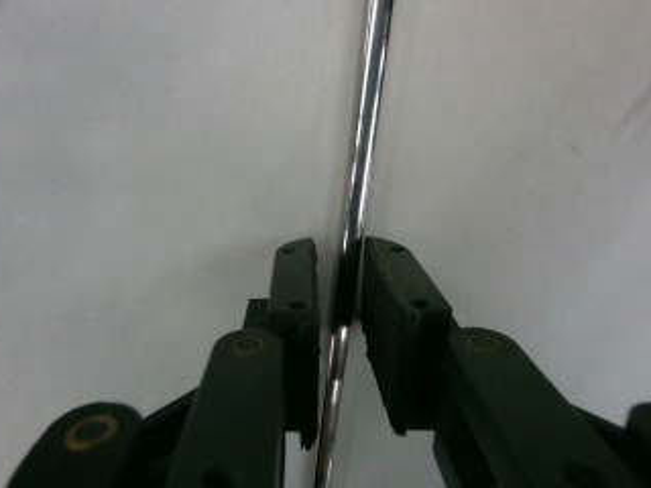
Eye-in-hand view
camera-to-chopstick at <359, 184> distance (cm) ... 10.8
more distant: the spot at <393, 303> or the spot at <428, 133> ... spot at <428, 133>
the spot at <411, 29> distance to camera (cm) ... 10.7
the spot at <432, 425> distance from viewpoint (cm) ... 7.5
